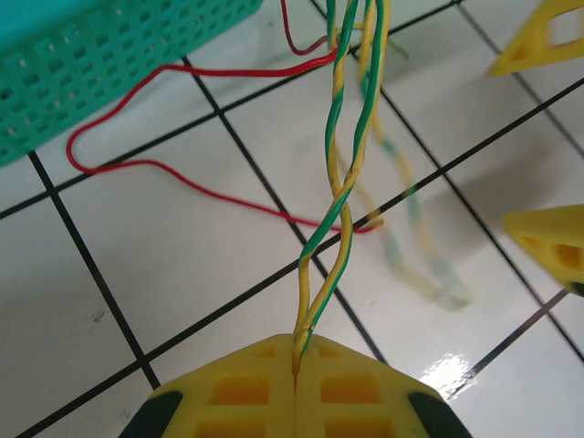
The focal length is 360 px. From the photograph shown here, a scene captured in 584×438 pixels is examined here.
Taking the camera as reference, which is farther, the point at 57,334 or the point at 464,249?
the point at 464,249

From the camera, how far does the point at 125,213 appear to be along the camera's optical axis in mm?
190

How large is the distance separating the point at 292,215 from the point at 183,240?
60 mm

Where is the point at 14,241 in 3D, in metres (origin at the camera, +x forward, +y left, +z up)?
(0.178, 0.138, -0.010)

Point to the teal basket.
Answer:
(92, 55)

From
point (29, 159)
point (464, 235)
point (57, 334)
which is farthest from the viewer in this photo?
point (464, 235)

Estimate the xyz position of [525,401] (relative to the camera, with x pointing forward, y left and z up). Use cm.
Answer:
(19.2, -12.6, -9.7)

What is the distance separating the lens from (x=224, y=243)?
0.193m

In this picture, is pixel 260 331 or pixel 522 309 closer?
pixel 260 331

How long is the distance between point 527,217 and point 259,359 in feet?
0.473

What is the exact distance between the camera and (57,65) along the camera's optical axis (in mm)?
145

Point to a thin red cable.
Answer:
(181, 176)

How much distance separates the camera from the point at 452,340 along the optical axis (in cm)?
19.6

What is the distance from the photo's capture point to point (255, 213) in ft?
0.655

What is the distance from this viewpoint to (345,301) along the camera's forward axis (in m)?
0.194

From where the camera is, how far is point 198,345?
17.7 cm

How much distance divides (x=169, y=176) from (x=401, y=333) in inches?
6.01

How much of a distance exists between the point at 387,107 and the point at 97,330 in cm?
20.9

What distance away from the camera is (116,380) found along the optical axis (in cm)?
16.8
